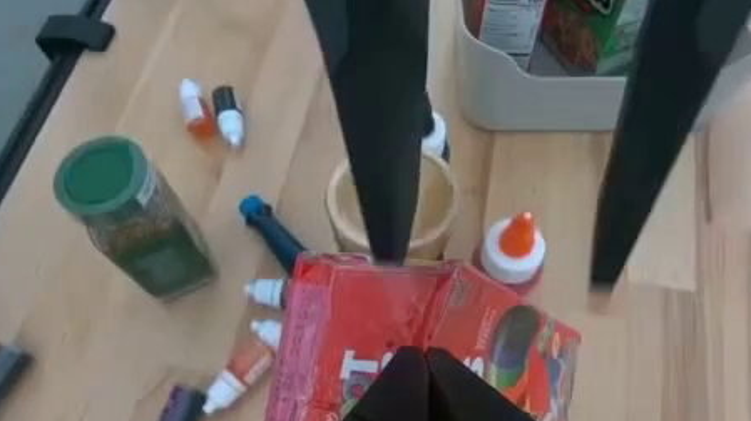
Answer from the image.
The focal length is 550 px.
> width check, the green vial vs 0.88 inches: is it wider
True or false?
True.
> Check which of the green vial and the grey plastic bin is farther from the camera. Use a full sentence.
Checking the green vial against the grey plastic bin, the farther from the camera turns out to be the grey plastic bin.
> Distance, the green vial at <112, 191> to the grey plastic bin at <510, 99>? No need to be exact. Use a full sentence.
The actual distance between the green vial at <112, 191> and the grey plastic bin at <510, 99> is close to 10 inches.
